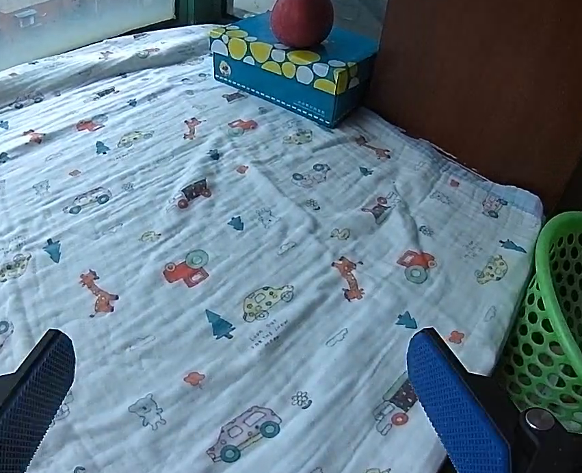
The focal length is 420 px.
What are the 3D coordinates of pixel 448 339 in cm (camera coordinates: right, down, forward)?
(13.2, 8.5, 32.4)

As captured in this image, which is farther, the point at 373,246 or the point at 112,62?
the point at 112,62

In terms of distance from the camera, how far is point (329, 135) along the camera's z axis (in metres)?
0.529

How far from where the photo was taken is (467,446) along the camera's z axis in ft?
0.256

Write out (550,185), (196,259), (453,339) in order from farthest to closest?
1. (550,185)
2. (196,259)
3. (453,339)

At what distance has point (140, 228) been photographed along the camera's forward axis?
1.254 ft

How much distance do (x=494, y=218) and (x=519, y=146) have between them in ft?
0.335

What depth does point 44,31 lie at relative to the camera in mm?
568

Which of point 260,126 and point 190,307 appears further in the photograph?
point 260,126

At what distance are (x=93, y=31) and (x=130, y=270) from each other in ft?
1.822

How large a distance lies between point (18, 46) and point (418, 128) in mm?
649

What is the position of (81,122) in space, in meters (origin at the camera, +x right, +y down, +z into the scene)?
(-0.280, -0.153, 0.500)

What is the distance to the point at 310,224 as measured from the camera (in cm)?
41.3

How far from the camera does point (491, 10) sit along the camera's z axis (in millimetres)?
391

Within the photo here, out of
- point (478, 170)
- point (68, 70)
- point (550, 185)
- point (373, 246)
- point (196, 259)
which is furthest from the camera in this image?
point (68, 70)

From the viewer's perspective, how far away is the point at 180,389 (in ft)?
0.915

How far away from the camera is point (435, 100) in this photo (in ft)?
1.647

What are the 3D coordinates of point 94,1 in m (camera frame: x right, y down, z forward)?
(-0.346, -0.427, 0.613)

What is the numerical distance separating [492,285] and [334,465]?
0.751 ft

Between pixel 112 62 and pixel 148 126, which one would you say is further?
pixel 112 62

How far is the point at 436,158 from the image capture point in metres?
0.516

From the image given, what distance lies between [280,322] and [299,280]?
0.152ft

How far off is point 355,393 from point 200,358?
117mm
